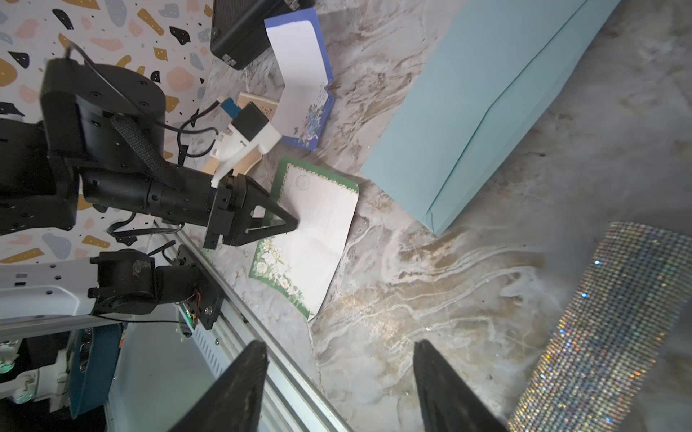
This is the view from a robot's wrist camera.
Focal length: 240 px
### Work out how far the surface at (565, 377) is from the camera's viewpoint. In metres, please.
The surface at (565, 377) sits about 0.140 m away.

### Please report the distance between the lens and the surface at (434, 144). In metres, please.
0.239 m.

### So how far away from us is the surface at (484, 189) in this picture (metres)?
The surface at (484, 189) sits about 0.208 m away.

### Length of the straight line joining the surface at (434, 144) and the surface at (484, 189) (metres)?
About 0.062 m, straight-line.

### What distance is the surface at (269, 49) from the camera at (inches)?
Roughly 17.2 in from the viewpoint.

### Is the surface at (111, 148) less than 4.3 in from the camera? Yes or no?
No

